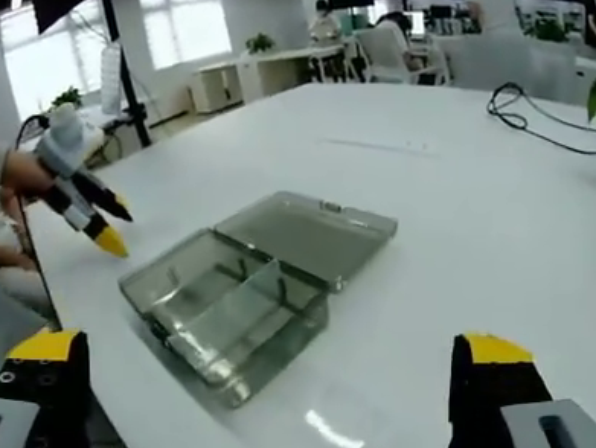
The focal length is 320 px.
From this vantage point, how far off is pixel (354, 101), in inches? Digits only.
36.3

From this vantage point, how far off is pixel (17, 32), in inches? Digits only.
99.0

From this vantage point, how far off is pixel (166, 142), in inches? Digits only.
33.9

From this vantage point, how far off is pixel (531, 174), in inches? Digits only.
16.0

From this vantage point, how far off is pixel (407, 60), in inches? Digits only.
75.0

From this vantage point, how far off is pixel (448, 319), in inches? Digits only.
9.6

